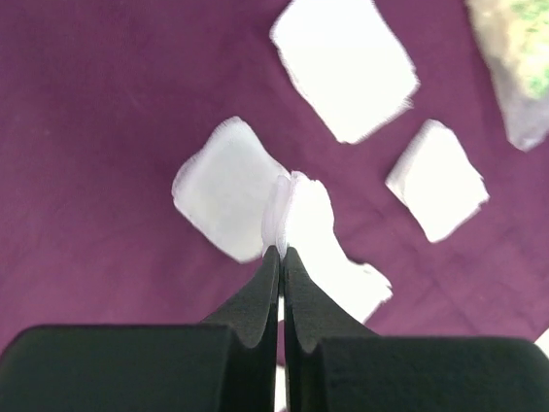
| the spot at pixel 29,68 camera distance | 149 millimetres |
| the spot at pixel 237,210 distance from viewpoint | 198 millimetres |
| the spot at pixel 273,65 depth estimate | 182 millimetres |
| camera depth of the spot at pixel 434,149 | 226 millimetres |
| range the spot at pixel 273,65 to the spot at pixel 255,256 | 103 millimetres |
| camera range to the spot at pixel 528,78 | 207 millimetres |
| sensor-to-spot at pixel 339,117 distance | 196 millimetres |
| camera-to-spot at pixel 255,256 distance | 218 millimetres |
